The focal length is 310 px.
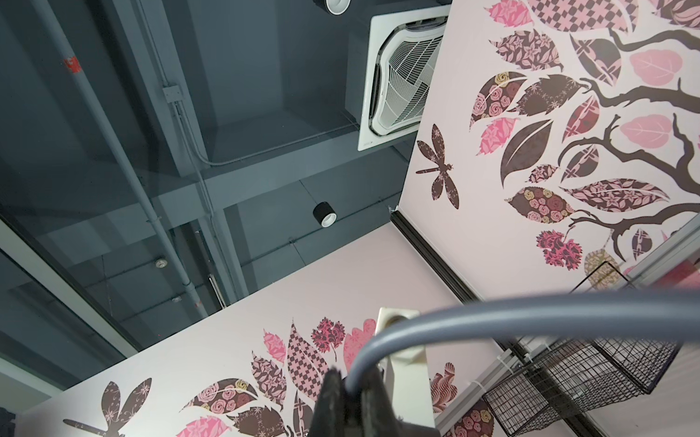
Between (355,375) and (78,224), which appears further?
(78,224)

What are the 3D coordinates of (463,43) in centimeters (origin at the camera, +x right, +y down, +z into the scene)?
(24.4, -35.1, 65.9)

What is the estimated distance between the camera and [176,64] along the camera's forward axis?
6.604 feet

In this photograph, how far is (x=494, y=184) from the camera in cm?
71.7

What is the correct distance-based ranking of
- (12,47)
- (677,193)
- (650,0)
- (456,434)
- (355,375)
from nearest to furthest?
(355,375)
(650,0)
(677,193)
(456,434)
(12,47)

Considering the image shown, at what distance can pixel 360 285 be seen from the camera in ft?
3.123

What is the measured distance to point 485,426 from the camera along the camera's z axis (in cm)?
72.0

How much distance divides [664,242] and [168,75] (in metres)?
2.450

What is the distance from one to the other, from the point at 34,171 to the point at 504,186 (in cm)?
328.9

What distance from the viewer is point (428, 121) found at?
82.8cm

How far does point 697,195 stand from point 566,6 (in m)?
0.325

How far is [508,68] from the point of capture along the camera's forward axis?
1.959 ft

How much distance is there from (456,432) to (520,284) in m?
0.346

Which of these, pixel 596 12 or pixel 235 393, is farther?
pixel 235 393

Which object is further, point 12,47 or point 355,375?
point 12,47

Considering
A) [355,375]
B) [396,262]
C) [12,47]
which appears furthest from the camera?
[12,47]

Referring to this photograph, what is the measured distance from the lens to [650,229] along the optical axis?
494 millimetres

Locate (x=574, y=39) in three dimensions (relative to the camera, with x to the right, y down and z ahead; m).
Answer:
(0.362, -0.269, 0.490)

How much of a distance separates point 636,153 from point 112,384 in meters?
1.141

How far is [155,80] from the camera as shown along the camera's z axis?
2.024 meters

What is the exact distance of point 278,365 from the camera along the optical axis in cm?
79.9

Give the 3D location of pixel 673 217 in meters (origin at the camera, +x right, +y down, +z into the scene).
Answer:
(0.489, -0.001, 0.465)

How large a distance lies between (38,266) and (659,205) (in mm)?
2562
